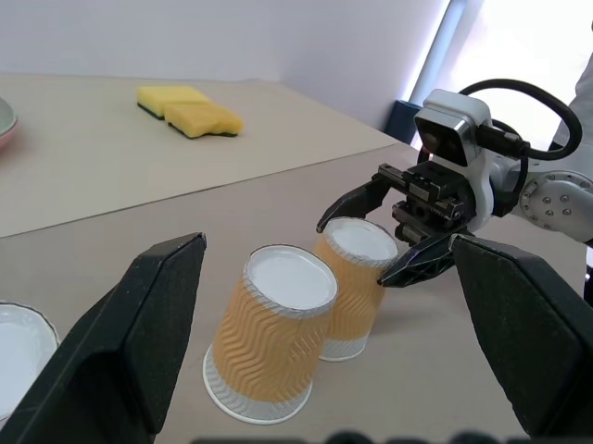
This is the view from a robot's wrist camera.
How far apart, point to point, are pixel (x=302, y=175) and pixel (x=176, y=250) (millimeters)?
449 mm
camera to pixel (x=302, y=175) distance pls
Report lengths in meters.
Close to 0.525 m.
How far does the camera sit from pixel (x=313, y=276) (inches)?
That's 7.8 in.
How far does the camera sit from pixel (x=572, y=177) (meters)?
0.280 m from the camera.
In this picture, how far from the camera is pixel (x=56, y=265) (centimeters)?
Pixel (x=56, y=265) sits about 26.8 cm away.
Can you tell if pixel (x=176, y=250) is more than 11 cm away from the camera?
No.
